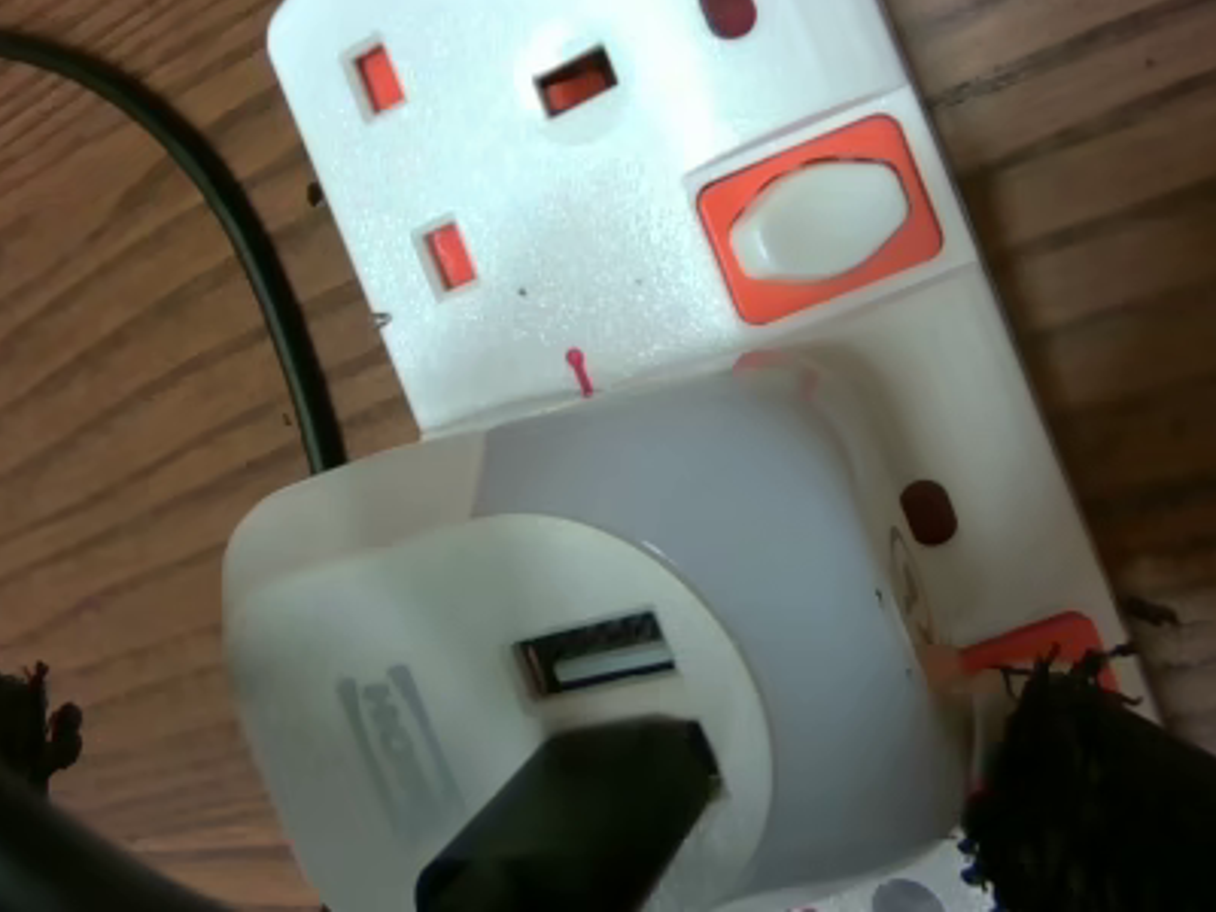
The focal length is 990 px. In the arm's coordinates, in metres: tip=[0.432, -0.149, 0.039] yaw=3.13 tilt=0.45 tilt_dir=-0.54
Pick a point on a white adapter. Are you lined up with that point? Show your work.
White adapter: at (570, 582)
Going straight down, the gripper lands at: (527, 722)
Error right in the image ~ 0.008 m
Error up in the image ~ 0.020 m
Image right, in the arm's axes = (cos(yaw), sin(yaw)) = (cos(3.13), sin(3.13)) = (-1.000, 0.012)
Image up, in the arm's axes = (-sin(yaw), cos(yaw)) = (-0.012, -1.000)
Move = error right * image right + error up * image up = 0.008 * (-1.000, 0.012) + 0.020 * (-0.012, -1.000) = (-0.008, -0.020) m
New position = tip + move = (0.432, -0.149) + (-0.008, -0.020) = (0.424, -0.169) m
Length of the move = sqrt((-0.008)**2 + (-0.020)**2) = 0.022 m
Lined up (within 0.02 m)? 0.022 >= 0.02, so no
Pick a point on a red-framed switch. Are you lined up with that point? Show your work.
Red-framed switch: at (813, 229)
Going straight down, the gripper lands at: (527, 722)
Error right in the image ~ 0.020 m
Error up in the image ~ 0.046 m
Image right, in the arm's axes = (cos(yaw), sin(yaw)) = (cos(3.13), sin(3.13)) = (-1.000, 0.012)
Image up, in the arm's axes = (-sin(yaw), cos(yaw)) = (-0.012, -1.000)
Move = error right * image right + error up * image up = 0.020 * (-1.000, 0.012) + 0.046 * (-0.012, -1.000) = (-0.021, -0.046) m
New position = tip + move = (0.432, -0.149) + (-0.021, -0.046) = (0.411, -0.195) m
Length of the move = sqrt((-0.021)**2 + (-0.046)**2) = 0.051 m
Lined up (within 0.02 m)? 0.051 >= 0.02, so no
